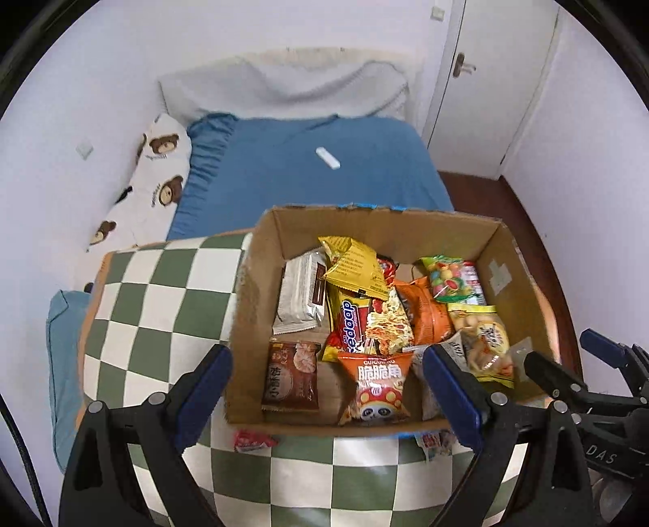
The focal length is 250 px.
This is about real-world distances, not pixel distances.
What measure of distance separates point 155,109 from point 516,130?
250.9 centimetres

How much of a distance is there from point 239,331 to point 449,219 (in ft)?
0.938

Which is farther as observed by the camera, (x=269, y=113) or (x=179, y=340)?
(x=269, y=113)

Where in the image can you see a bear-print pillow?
(150,178)

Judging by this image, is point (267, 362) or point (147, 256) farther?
point (147, 256)

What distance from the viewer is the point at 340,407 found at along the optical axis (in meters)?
0.260

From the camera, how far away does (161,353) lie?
0.947 feet

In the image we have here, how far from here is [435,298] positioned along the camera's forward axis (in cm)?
30.1

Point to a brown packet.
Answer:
[292, 375]

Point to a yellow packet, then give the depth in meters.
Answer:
[354, 268], 0.279 meters

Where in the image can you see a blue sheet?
(284, 174)

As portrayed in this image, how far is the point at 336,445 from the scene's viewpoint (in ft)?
0.800

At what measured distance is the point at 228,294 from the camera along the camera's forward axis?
339 mm

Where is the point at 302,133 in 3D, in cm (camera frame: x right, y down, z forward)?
(-11.9, -72.0, 114.2)

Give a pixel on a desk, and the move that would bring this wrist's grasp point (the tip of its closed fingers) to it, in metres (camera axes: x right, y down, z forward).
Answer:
[162,292], offset (-0.259, -0.004, 0.205)

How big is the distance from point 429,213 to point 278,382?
27.5cm

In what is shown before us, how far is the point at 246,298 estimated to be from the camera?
24.6 centimetres

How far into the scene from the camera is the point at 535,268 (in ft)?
4.307

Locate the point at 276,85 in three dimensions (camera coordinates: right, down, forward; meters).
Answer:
(-0.268, -1.024, 1.068)

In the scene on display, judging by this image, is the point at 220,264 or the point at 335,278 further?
the point at 220,264

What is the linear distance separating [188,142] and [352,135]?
85.3cm

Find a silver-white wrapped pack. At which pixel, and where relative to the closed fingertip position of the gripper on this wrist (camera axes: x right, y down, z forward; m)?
[302, 296], offset (-0.028, -0.007, 0.164)

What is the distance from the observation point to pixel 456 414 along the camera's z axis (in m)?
0.072
